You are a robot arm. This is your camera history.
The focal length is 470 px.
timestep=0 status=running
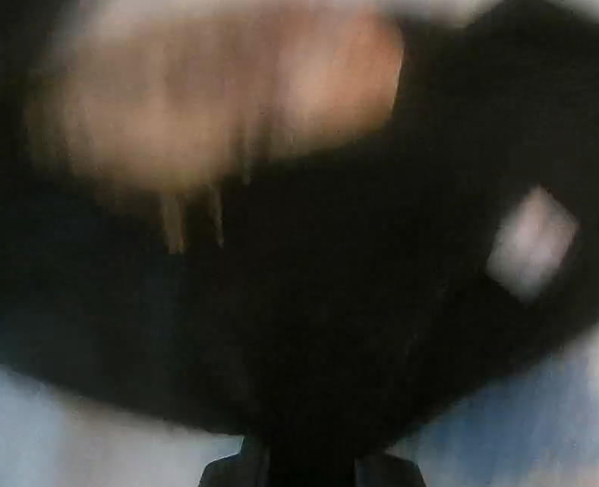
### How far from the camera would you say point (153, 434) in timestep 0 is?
0.171 meters from the camera.

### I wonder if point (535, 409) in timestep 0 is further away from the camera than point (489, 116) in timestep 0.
No.

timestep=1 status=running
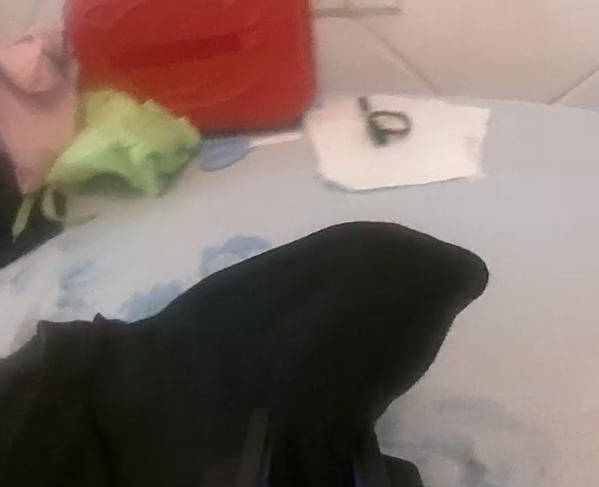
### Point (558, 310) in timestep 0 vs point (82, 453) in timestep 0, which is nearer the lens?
Point (558, 310) in timestep 0 is nearer.

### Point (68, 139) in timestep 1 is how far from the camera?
Around 0.482 meters.

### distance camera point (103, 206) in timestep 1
Point (103, 206) in timestep 1 sits about 0.485 meters away.

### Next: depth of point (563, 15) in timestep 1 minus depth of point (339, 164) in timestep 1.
0.118 meters farther.

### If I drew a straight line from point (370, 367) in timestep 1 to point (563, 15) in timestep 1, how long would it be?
About 0.749 meters apart.

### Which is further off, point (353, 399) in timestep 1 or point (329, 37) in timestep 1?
Point (329, 37) in timestep 1, by depth.

